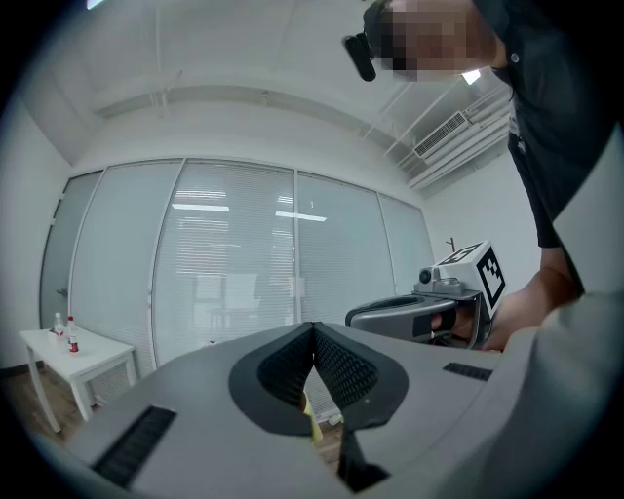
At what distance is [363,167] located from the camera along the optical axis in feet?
5.942

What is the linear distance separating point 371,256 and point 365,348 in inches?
59.41

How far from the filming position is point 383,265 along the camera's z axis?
148.6cm

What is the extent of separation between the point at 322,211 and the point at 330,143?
1113 mm

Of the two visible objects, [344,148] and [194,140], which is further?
[344,148]

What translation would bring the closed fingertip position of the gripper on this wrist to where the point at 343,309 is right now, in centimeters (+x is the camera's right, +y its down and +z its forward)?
(26.0, 45.0, 108.4)

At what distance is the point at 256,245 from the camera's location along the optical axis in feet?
3.564

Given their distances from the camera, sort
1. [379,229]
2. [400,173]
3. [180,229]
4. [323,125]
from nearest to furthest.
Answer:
[180,229], [379,229], [323,125], [400,173]

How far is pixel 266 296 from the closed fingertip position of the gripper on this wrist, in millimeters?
1011

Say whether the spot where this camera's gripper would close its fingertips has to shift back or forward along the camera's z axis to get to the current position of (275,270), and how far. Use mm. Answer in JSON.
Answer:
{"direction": "forward", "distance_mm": 978}

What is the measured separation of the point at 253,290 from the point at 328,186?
4.039 feet

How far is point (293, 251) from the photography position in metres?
1.173

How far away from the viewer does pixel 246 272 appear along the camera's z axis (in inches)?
39.81

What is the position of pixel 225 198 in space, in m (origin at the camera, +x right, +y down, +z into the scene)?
(-0.715, -0.434, 1.080)

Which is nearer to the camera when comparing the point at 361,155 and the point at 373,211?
the point at 373,211

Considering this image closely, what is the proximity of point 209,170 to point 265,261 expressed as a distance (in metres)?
1.003

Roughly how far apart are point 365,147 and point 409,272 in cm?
199.3

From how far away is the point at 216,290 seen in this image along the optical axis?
908 mm

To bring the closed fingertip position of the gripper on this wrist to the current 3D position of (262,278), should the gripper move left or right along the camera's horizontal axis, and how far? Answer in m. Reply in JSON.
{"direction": "left", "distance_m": 0.372}

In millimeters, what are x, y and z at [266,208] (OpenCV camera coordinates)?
(-384, -359, 1185)

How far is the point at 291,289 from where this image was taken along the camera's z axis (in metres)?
1.094

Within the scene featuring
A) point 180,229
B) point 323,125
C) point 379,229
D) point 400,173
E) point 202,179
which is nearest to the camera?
point 180,229

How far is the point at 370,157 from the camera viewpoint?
1963 mm

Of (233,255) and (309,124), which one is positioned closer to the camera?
(233,255)

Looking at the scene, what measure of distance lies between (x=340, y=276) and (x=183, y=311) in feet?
4.103

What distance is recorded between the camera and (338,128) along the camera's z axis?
6.237ft

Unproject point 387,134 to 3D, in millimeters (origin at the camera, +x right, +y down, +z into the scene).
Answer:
(1168, -1815, 1786)
